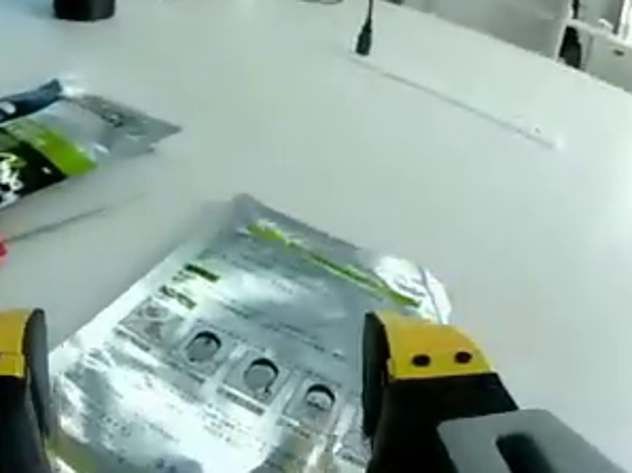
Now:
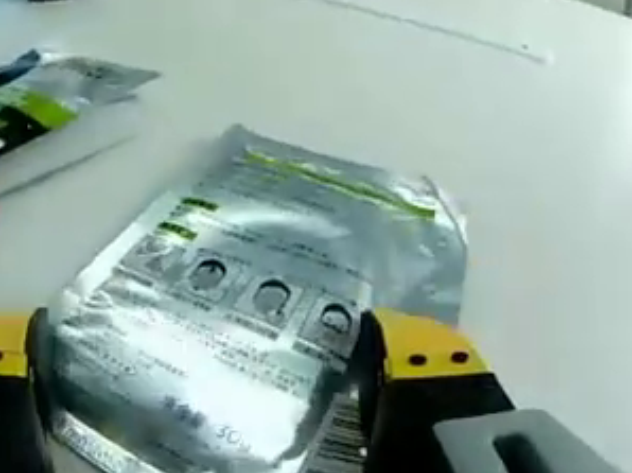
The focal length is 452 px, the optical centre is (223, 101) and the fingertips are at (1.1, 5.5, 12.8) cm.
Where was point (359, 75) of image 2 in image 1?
[370, 147]
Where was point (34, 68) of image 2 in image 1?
[56, 102]
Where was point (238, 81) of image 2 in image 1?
[252, 139]
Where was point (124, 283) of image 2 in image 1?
[123, 344]
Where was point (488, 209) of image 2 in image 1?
[477, 292]
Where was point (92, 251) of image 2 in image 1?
[95, 307]
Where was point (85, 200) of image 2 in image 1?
[94, 254]
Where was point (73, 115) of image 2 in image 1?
[91, 164]
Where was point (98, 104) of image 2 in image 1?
[117, 156]
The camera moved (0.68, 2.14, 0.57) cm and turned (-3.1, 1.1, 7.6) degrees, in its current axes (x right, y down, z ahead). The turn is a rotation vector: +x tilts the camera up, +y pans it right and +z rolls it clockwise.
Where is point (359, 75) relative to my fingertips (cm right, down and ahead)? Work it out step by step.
In image 1: (370, 147)
Lens distortion: too large to triangulate
Depth by eye: about 30.5 cm
Right of the camera: about 9.5 cm
Down from the camera: about -1.8 cm
Offset = (right, down, depth) - fingertips = (9.5, -1.8, 30.5) - (1.1, 5.5, 12.8) = (8.4, -7.3, 17.7) cm
Between the fingers? no
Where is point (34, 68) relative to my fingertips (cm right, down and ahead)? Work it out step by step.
In image 1: (56, 102)
Lens distortion: too large to triangulate
Depth by eye: about 27.1 cm
Right of the camera: about -12.1 cm
Down from the camera: about -2.1 cm
Offset = (right, down, depth) - fingertips = (-12.1, -2.1, 27.1) - (1.1, 5.5, 12.8) = (-13.2, -7.6, 14.3) cm
Between the fingers? no
